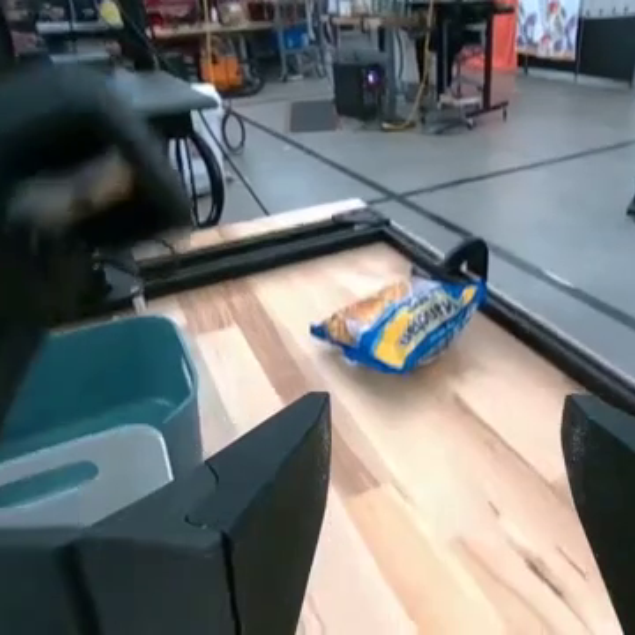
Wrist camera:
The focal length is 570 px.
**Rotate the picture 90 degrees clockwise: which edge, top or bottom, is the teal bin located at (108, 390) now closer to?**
top

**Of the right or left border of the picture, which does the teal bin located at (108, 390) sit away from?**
right

